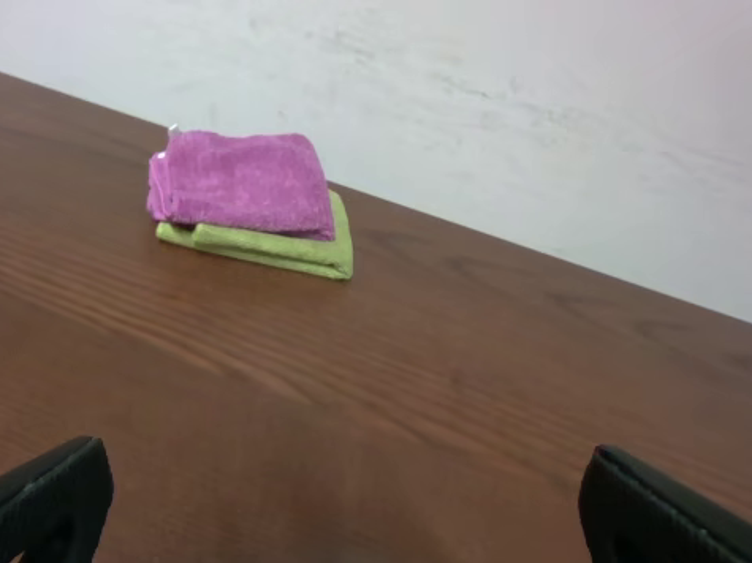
The green cloth at (x=319, y=258): still ahead of the fingertips after they advance 15 cm in the direction they face?
A. Yes B. No
A

you're the gripper. is the purple cloth at (x=246, y=182) less than 20 cm from your fingertips?
A. Yes B. No
B

Does the end effector need a leftward or rightward shift to align with the green cloth at (x=319, y=258)?
A. right B. left
B

